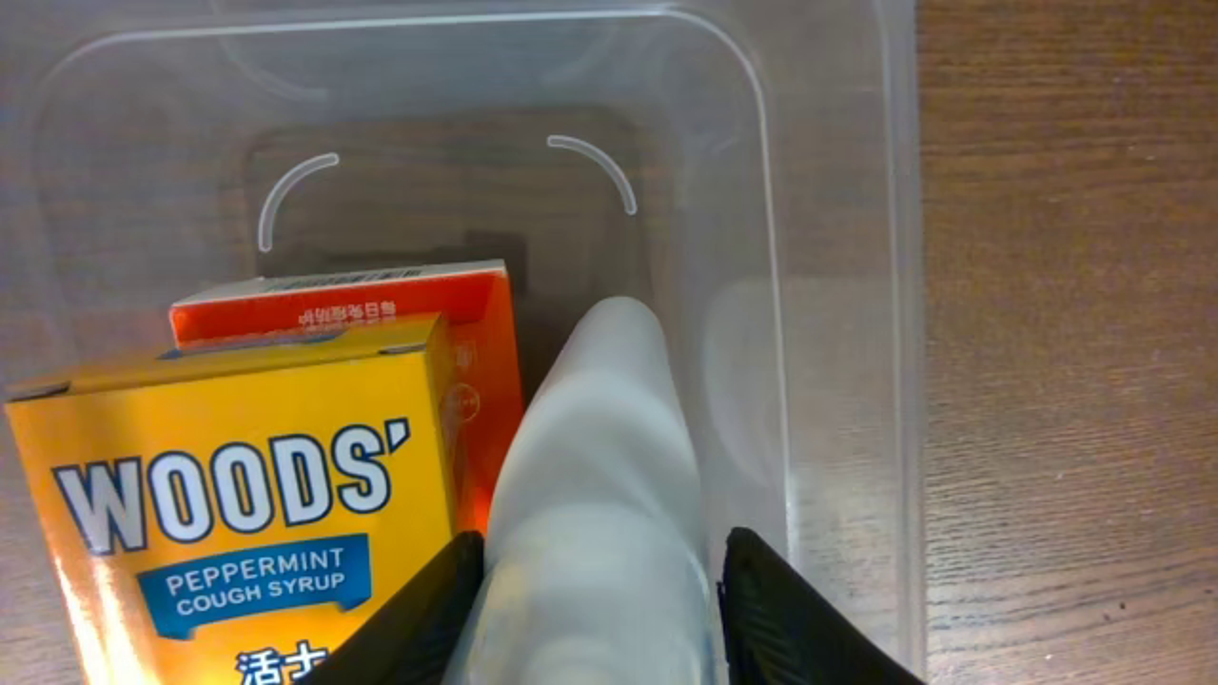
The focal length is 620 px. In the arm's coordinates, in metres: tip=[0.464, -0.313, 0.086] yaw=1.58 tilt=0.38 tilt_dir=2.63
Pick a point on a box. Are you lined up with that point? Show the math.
Box: at (238, 476)
Going straight down, the gripper lands at: (547, 420)
Gap right in the image ≈ -0.052 m
Gap up in the image ≈ 0.016 m (measured parallel to the ground, though from here the point appears below the landing spot)
Image right, in the arm's axes = (cos(yaw), sin(yaw)) = (cos(1.58), sin(1.58)) = (-0.009, 1.000)
Image up, in the arm's axes = (-sin(yaw), cos(yaw)) = (-1.000, -0.009)
Move = gap right · image right + gap up · image up = -0.052 · (-0.009, 1.000) + 0.016 · (-1.000, -0.009) = (-0.016, -0.052) m
Goal = tip + move = (0.464, -0.313) + (-0.016, -0.052) = (0.448, -0.365) m
Distance to move = √((-0.016)² + (-0.052)²) = 0.054 m
Lined up (within 0.02 m)? 0.054 ≥ 0.02, so no
